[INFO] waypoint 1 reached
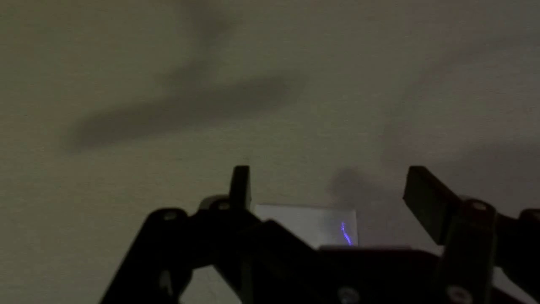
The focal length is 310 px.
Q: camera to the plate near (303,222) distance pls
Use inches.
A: 9.5
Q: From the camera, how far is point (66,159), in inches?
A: 11.9
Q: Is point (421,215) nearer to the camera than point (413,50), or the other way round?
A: point (421,215)
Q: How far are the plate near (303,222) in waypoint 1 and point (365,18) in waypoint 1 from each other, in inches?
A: 8.5
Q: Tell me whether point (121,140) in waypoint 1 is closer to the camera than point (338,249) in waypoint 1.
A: nope
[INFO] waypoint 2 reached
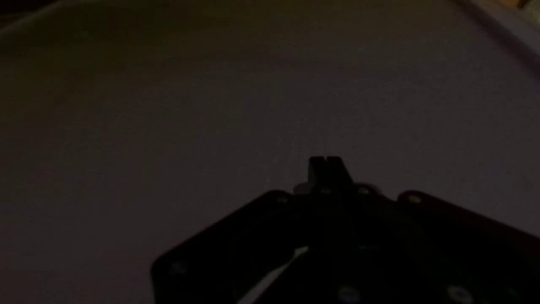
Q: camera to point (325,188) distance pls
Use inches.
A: 5.1
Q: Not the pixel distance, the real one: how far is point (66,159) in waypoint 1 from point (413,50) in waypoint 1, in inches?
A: 13.8
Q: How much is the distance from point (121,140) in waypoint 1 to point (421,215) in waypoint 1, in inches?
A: 10.8
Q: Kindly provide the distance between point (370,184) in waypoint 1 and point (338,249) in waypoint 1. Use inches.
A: 6.6
